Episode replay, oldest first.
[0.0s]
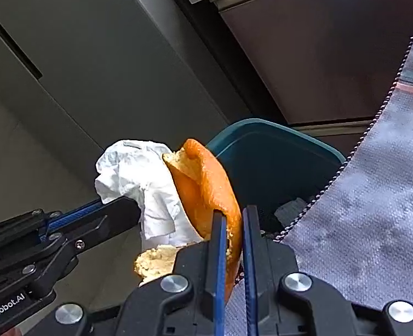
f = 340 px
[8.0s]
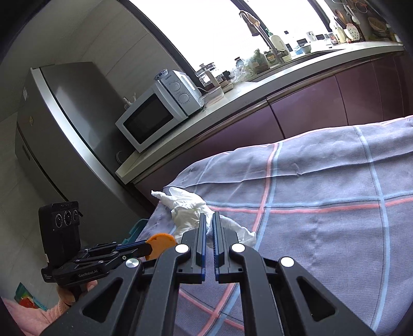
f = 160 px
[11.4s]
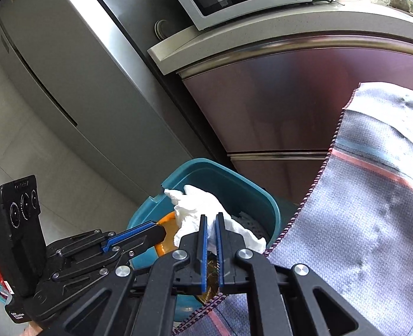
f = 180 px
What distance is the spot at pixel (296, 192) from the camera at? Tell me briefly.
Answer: About 64 centimeters.
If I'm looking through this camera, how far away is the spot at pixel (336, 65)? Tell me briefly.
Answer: 24 centimeters.
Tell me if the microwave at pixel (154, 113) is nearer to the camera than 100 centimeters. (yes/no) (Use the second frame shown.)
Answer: Yes.
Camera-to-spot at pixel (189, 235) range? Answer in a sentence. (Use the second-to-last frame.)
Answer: It's about 9 centimeters away.
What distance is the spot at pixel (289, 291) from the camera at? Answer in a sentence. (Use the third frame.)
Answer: Its depth is about 6 centimeters.
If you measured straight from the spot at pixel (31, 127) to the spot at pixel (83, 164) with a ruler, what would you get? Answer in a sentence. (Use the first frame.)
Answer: I'd say 26 centimeters.
